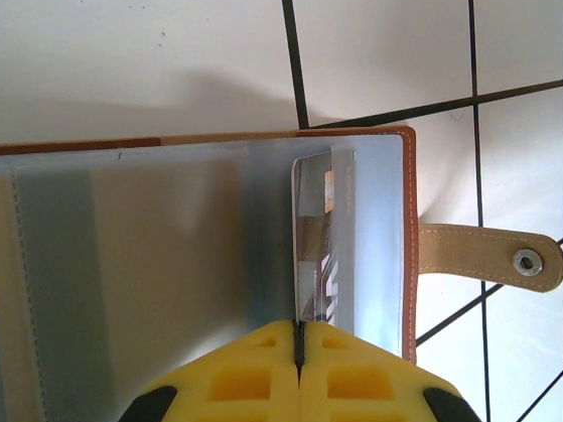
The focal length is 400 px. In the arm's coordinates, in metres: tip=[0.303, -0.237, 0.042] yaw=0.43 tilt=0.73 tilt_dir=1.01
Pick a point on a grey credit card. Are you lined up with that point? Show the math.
Grey credit card: pixel (323, 175)
Spot straight below the gripper: (263, 320)
Error right in the picture ≈ 0.018 m
Error up in the picture ≈ 0.038 m
Picture right, in the arm's axes = (cos(yaw), sin(yaw)) = (cos(0.43), sin(0.43)) = (0.909, 0.417)
Picture up, in the arm's axes = (-sin(yaw), cos(yaw)) = (-0.417, 0.909)
Move = error right * picture right + error up * picture up = 0.018 * (0.909, 0.417) + 0.038 * (-0.417, 0.909) = (0.001, 0.042) m
New position = tip + move = (0.303, -0.237) + (0.001, 0.042) = (0.304, -0.195) m
Length of the move = sqrt(0.001^2 + 0.042^2) = 0.042 m
Lined up (within 0.02 m)? 0.042 >= 0.02, so no
